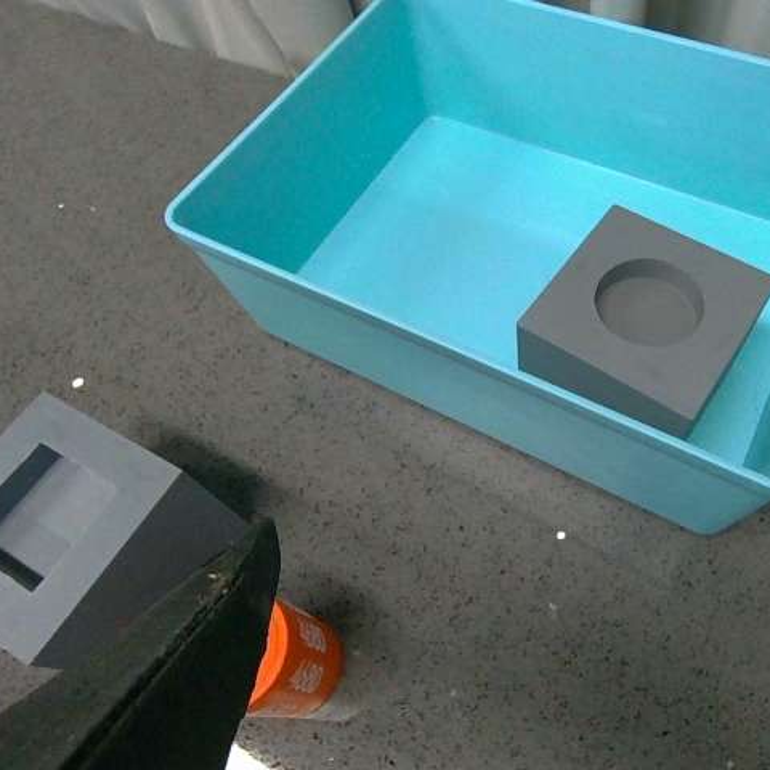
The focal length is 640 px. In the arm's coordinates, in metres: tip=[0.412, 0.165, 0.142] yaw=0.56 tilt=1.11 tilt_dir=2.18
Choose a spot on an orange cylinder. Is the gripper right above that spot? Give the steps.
Orange cylinder: at (302, 664)
Going straight down, the gripper lands at: (532, 714)
Error right in the image: about -0.090 m
Error up in the image: about 0.011 m
Image right, in the arm's axes = (cos(yaw), sin(yaw)) = (cos(0.56), sin(0.56)) = (0.847, 0.531)
Image up, in the arm's axes = (-sin(yaw), cos(yaw)) = (-0.531, 0.847)
Move = error right * image right + error up * image up = -0.090 * (0.847, 0.531) + 0.011 * (-0.531, 0.847) = (-0.082, -0.038) m
Goal = tip + move = (0.412, 0.165) + (-0.082, -0.038) = (0.330, 0.127) m
Distance to move = sqrt((-0.082)^2 + (-0.038)^2) = 0.090 m
Lined up (within 0.02 m)? 0.090 >= 0.02, so no
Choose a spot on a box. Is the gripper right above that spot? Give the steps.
Box: at (398, 207)
Going straight down, the gripper lands at: (532, 714)
Error right in the image: about -0.081 m
Error up in the image: about 0.314 m
Image right, in the arm's axes = (cos(yaw), sin(yaw)) = (cos(0.56), sin(0.56)) = (0.847, 0.531)
Image up, in the arm's axes = (-sin(yaw), cos(yaw)) = (-0.531, 0.847)
Move = error right * image right + error up * image up = -0.081 * (0.847, 0.531) + 0.314 * (-0.531, 0.847) = (-0.235, 0.223) m
Goal = tip + move = (0.412, 0.165) + (-0.235, 0.223) = (0.177, 0.388) m
Distance to move = sqrt((-0.235)^2 + 0.223^2) = 0.324 m
Lined up (within 0.02 m)? 0.324 >= 0.02, so no
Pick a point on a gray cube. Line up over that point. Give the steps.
Gray cube: at (84, 528)
Going straight down, the gripper lands at: (532, 714)
Error right in the image: about -0.186 m
Error up in the image: about 0.061 m
Image right, in the arm's axes = (cos(yaw), sin(yaw)) = (cos(0.56), sin(0.56)) = (0.847, 0.531)
Image up, in the arm's axes = (-sin(yaw), cos(yaw)) = (-0.531, 0.847)
Move = error right * image right + error up * image up = -0.186 * (0.847, 0.531) + 0.061 * (-0.531, 0.847) = (-0.190, -0.047) m
Goal = tip + move = (0.412, 0.165) + (-0.190, -0.047) = (0.222, 0.118) m
Distance to move = sqrt((-0.190)^2 + (-0.047)^2) = 0.196 m
Lined up before the move (within 0.02 m)? 0.196 >= 0.02, so no
